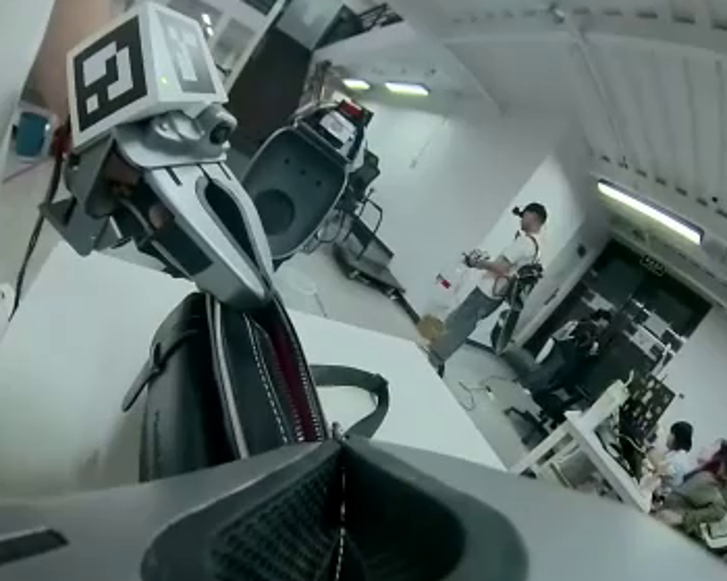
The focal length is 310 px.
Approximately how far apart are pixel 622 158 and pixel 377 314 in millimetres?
3101

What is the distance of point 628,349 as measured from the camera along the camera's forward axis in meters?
3.589

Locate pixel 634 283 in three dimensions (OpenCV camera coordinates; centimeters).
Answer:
(386.2, -9.4, 371.8)

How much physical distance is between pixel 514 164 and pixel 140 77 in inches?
143.68

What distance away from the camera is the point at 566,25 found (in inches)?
57.02

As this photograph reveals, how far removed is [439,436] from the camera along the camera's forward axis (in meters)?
0.525

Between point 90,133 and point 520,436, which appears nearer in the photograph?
point 90,133

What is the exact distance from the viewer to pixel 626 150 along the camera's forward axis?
2.483 m

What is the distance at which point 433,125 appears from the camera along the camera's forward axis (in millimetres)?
4184

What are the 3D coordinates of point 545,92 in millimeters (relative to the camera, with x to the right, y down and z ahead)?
(1874, -2009, 2652)

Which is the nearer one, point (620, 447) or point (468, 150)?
point (620, 447)

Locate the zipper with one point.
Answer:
(277, 372)

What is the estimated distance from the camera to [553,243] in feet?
11.991

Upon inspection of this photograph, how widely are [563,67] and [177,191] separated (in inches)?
128.75

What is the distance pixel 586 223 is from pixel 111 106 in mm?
4834

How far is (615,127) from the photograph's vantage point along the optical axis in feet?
7.580

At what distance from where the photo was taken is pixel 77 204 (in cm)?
15.2

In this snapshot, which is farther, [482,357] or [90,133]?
[482,357]
